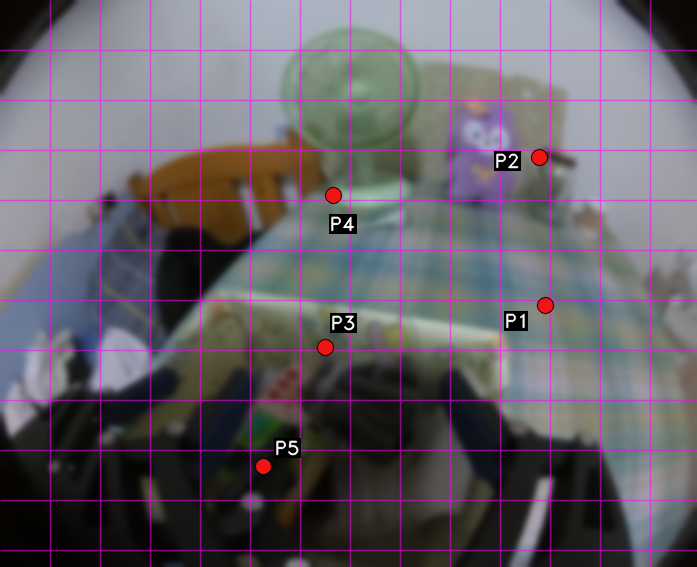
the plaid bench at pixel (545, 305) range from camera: 26.1 cm
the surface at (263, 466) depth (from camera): 8.2 cm
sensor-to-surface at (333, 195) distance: 50.3 cm
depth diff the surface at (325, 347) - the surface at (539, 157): -23.3 cm
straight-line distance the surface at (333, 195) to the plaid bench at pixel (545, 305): 41.8 cm
